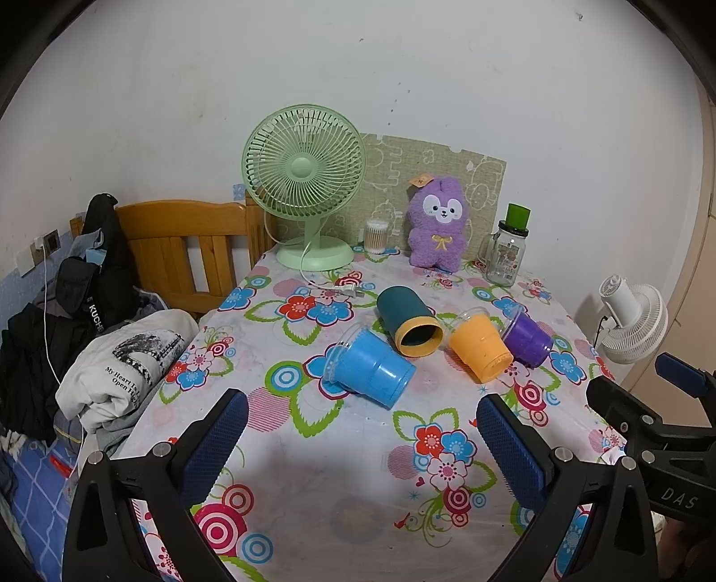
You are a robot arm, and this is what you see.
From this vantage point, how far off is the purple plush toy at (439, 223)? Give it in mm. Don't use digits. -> Five hundred sixty-six millimetres
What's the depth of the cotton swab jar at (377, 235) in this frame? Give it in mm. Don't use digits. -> Six hundred forty-two millimetres
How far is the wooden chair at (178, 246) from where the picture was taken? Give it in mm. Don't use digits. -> Six hundred eighty-seven millimetres
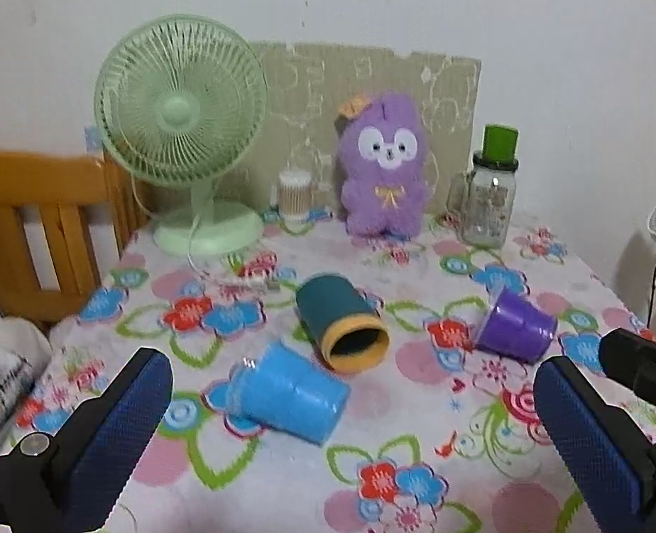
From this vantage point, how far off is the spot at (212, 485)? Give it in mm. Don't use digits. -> Three hundred one millimetres
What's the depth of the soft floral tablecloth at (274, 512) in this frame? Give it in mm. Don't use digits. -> Two hundred eighty-five millimetres
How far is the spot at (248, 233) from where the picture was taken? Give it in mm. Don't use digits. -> Six hundred fifty-six millimetres
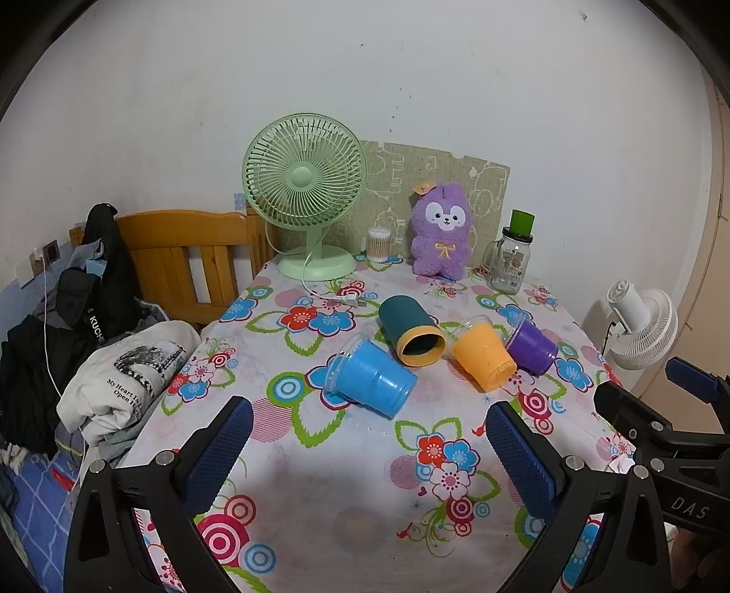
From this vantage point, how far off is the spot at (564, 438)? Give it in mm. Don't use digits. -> Two hundred sixty-six millimetres
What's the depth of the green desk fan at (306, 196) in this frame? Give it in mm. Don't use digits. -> Four hundred thirty-seven millimetres
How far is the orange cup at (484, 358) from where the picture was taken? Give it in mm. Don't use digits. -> Three hundred twenty-four millimetres
